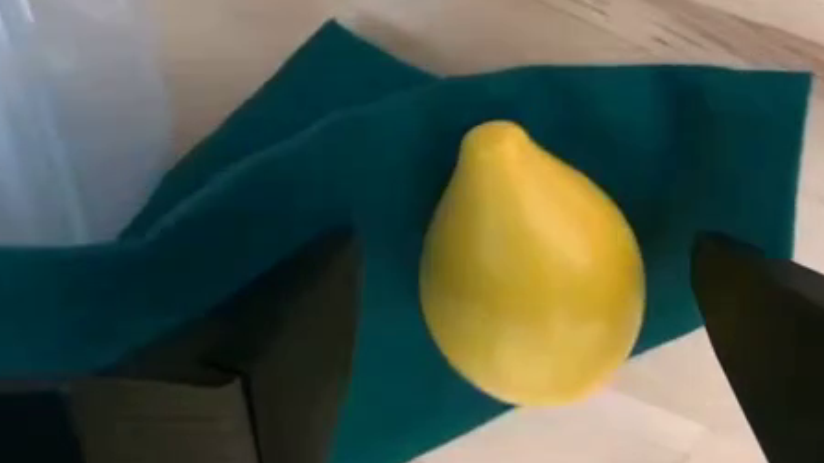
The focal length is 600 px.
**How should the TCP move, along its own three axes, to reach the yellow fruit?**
Shift 0.001m to the right, 0.004m down and 0.003m back.

